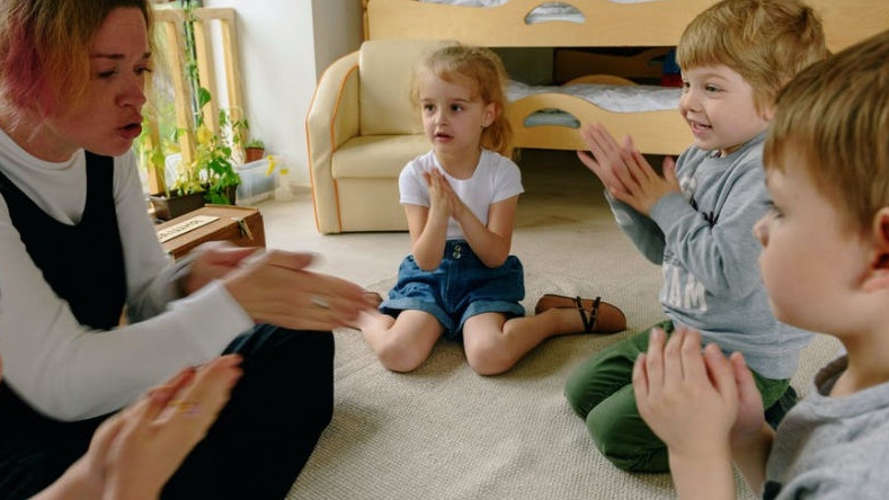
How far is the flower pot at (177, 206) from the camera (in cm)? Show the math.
Edge pixels: (152, 209), (205, 201)
True size: about 18.6 cm
Size in the image = sqrt((205 - 152)^2 + (209 - 201)^2) = 54 px
Focal length: about 640 px
Depth = focal length * true size / size in the image = 640 * 18.6 / 54 = 220.4 cm
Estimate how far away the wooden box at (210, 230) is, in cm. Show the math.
Edge pixels: (157, 236), (263, 222)
True size: about 30.3 cm
Size in the image = sqrt((263 - 157)^2 + (236 - 222)^2) = 107 px
Depth = focal length * true size / size in the image = 640 * 30.3 / 107 = 181.2 cm
